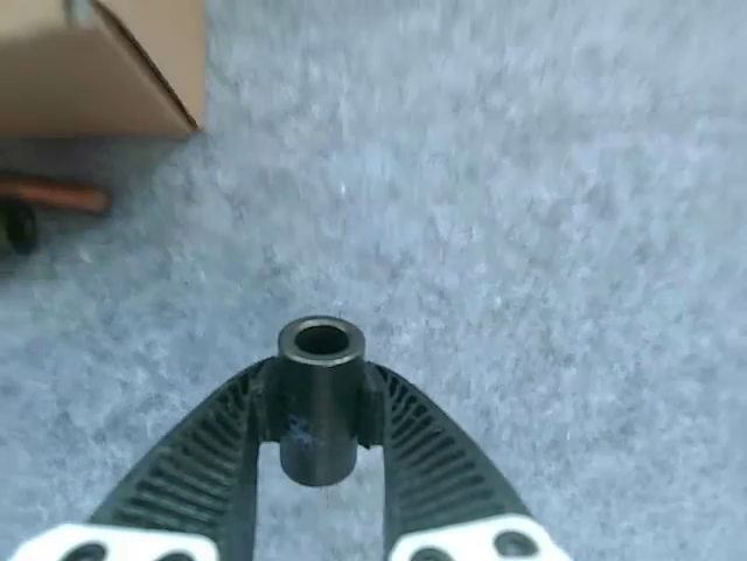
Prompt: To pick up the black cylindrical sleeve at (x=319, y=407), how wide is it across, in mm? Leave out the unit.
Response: 16

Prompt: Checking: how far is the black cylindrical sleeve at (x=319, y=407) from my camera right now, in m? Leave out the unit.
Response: 0.109

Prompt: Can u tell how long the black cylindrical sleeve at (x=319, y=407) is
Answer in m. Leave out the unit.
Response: 0.038

